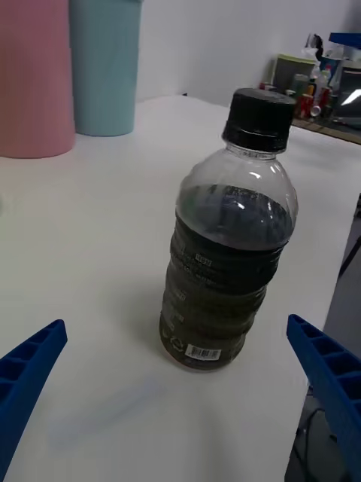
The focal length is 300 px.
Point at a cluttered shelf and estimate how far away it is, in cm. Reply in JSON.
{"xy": [316, 83], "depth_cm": 161.1}
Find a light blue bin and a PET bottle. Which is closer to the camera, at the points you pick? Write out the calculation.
Light blue bin: pixel (104, 68), depth: about 50.1 cm
PET bottle: pixel (226, 248), depth: about 15.1 cm
Compare the depths: 15.1 < 50.1
Closer to the camera: PET bottle
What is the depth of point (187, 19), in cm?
84.6
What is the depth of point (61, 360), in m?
0.210
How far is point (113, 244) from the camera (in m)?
0.320
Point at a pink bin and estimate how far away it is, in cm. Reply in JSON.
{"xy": [34, 75], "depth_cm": 40.0}
